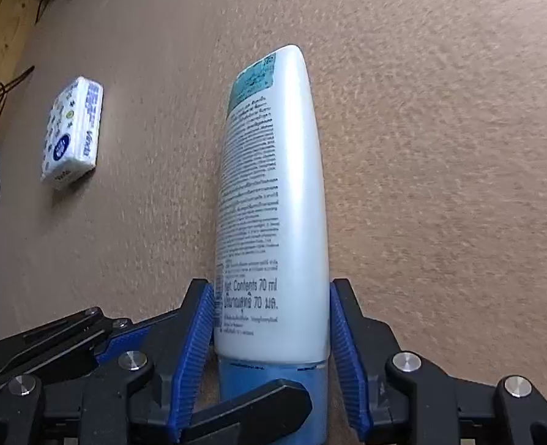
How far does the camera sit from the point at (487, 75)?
0.115 meters.

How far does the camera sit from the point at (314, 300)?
0.109 meters.

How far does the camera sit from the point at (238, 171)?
0.127 meters.

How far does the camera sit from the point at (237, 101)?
0.140 meters.

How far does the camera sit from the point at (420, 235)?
0.123 meters.

